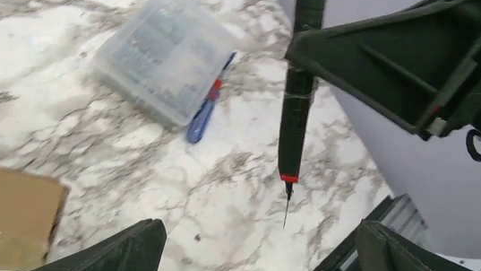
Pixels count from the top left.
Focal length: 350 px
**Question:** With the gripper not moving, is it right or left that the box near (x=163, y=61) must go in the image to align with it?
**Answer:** Right

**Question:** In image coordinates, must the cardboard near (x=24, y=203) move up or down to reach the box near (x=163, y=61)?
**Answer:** Up

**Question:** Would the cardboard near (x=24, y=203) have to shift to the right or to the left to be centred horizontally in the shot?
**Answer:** Right

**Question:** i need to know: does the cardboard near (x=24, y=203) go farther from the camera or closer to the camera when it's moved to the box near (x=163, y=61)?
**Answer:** Farther

